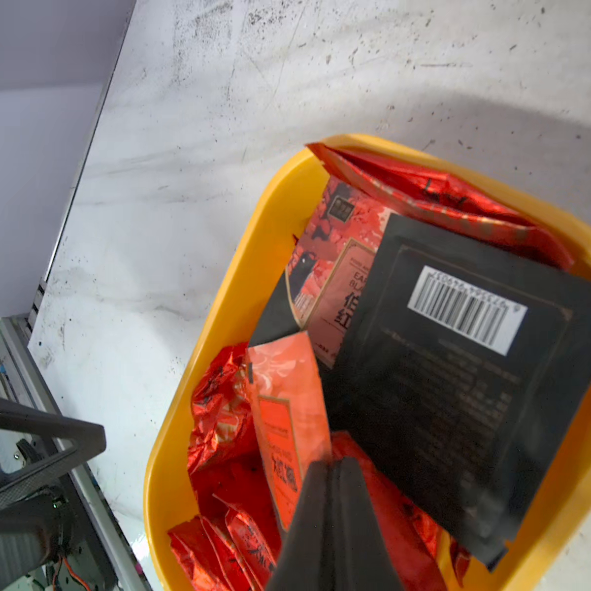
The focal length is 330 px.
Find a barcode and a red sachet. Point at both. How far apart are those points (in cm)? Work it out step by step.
Barcode: at (484, 316), depth ≈ 11.0 cm
Red sachet: at (425, 193), depth ≈ 12.2 cm
Offset across the image ≈ 4.4 cm
Depth offset = 12.2 - 11.0 = 1.2 cm
Distance = √(offset across the image² + depth offset²) = √(4.4² + 1.2²) = 4.6 cm
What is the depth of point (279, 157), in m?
0.25
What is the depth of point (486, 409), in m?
0.11
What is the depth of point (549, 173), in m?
0.16
